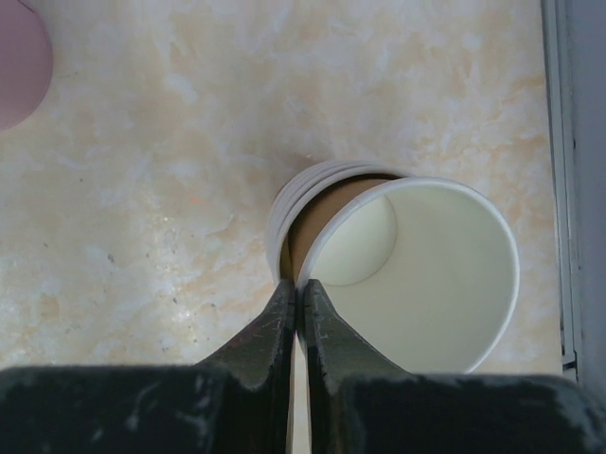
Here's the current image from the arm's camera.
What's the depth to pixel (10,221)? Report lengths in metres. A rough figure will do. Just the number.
0.29

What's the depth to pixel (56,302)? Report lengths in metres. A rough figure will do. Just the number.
0.30

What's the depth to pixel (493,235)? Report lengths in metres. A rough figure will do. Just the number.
0.16

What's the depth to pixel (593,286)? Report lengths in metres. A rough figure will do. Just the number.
0.42

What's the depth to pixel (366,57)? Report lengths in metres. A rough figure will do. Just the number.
0.31

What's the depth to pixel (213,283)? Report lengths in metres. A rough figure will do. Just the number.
0.32

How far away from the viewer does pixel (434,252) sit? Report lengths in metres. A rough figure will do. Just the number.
0.20

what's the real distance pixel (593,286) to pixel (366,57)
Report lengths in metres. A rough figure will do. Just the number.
0.34

